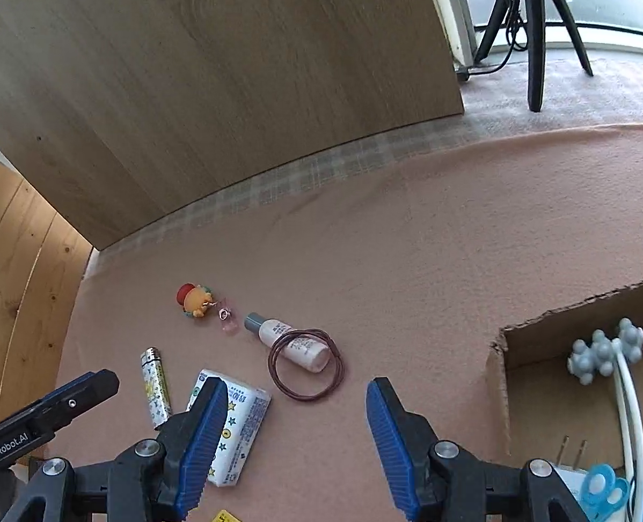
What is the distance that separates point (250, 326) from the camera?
24.7cm

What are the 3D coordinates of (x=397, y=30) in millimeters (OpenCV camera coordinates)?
(72, -208, 239)

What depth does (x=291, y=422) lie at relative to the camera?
0.21 m

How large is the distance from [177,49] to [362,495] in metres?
0.40

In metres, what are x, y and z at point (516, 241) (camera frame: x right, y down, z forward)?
(0.141, -0.018, 0.210)

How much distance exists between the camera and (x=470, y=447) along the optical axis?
0.517ft

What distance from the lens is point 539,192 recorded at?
220mm

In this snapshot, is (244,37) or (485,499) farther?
(244,37)

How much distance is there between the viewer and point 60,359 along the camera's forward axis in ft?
1.21

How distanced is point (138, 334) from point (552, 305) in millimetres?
382

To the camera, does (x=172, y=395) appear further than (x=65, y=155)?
No

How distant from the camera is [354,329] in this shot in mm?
227

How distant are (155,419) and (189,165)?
27.6cm

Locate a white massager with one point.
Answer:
(607,351)

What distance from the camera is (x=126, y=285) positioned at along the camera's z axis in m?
0.37

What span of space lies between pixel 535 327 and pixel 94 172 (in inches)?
18.59

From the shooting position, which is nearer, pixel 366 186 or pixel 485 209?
pixel 485 209

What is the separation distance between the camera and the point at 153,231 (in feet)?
1.33

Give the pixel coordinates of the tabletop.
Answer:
(481, 228)
